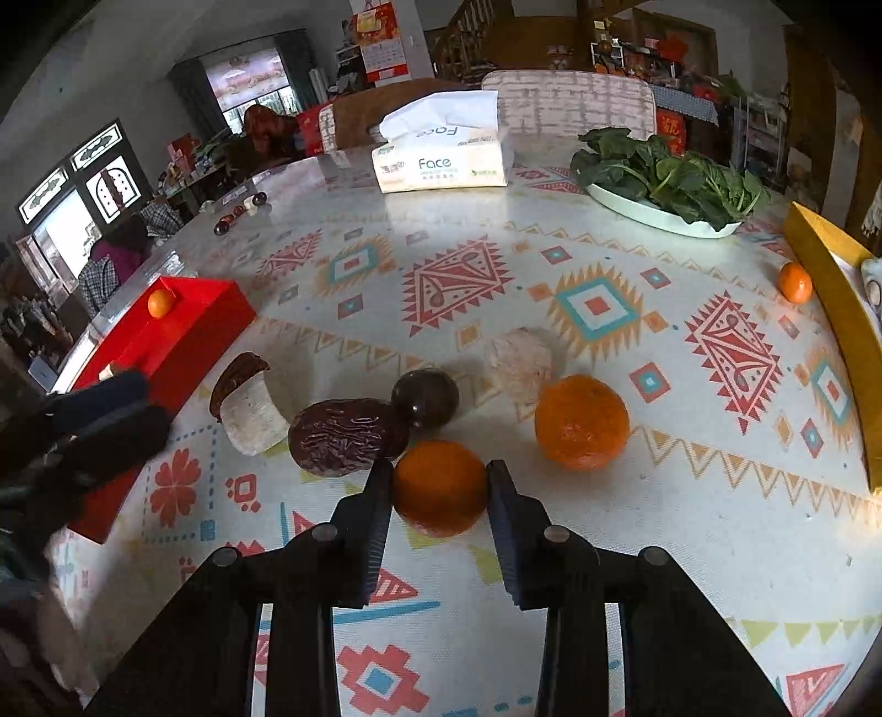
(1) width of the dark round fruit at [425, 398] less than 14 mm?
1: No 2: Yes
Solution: 1
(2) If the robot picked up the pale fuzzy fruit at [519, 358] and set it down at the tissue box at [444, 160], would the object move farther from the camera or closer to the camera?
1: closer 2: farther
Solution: 2
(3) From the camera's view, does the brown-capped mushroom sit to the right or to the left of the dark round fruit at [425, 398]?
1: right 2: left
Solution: 2
